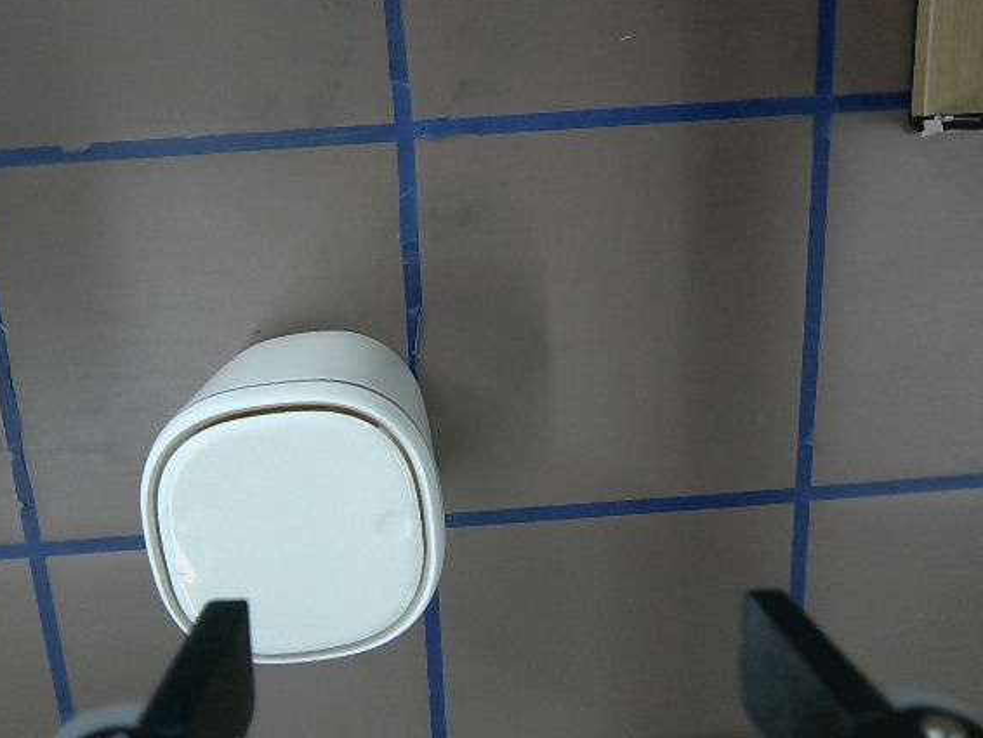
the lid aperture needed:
11.3 centimetres
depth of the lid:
34.1 centimetres
